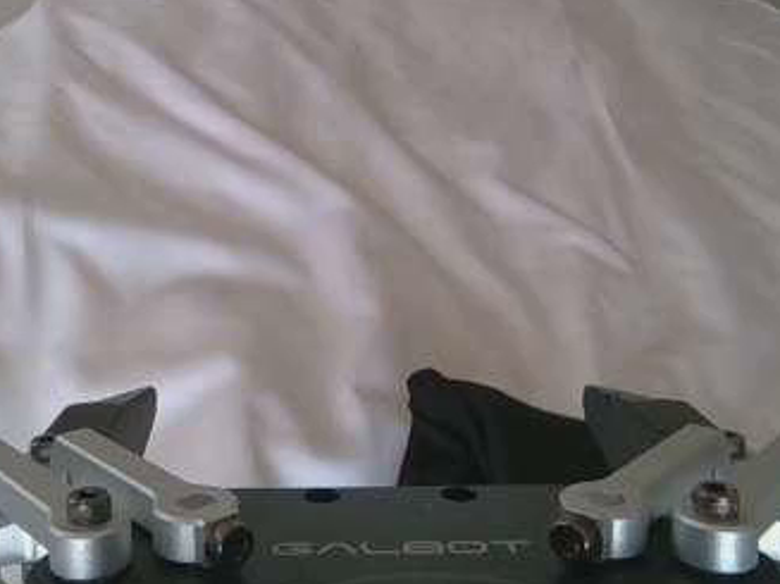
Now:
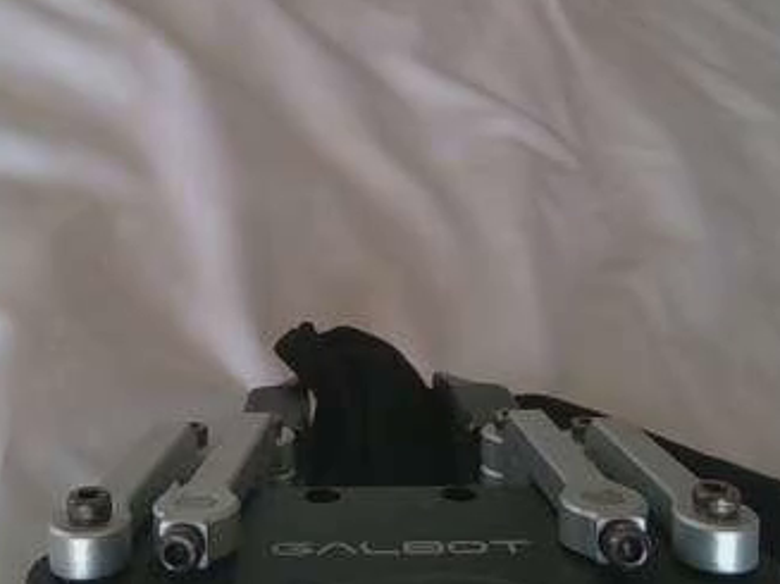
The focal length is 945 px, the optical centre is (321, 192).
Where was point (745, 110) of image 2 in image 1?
[777, 223]
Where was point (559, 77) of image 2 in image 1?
[616, 195]
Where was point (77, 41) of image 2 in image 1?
[245, 171]
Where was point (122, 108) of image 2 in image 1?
[284, 224]
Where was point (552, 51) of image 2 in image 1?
[610, 172]
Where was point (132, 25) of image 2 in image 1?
[284, 158]
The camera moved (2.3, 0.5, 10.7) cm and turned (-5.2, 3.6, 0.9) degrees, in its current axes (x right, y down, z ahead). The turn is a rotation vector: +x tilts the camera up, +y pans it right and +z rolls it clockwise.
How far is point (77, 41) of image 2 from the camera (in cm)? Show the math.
In image 1: (245, 171)
Lens distortion: small
Without the rotation = (245, 171) rotated by (5.2, -3.6, -0.9) degrees = (183, 86)
Parallax in x = 183 - 77 = 106 px
Pixels from centre = 183 - 321 = -138 px
Depth = (focal length * move right - pixels from centre * move ahead) / parallax = (945 * 2.3 - (-138) * 10.7) / 106 = (2173.5 - (-1476.6)) / 106 = 3650.1 / 106 = 34.4 cm
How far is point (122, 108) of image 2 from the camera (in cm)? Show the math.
In image 1: (284, 224)
Lens distortion: small
Without the rotation = (284, 224) rotated by (5.2, -3.6, -0.9) degrees = (224, 139)
Parallax in x = 224 - 122 = 102 px
Pixels from centre = 224 - 321 = -97 px
Depth = (focal length * move right - pixels from centre * move ahead) / parallax = (945 * 2.3 - (-97) * 10.7) / 102 = (2173.5 - (-1037.9)) / 102 = 3211.4 / 102 = 31.5 cm
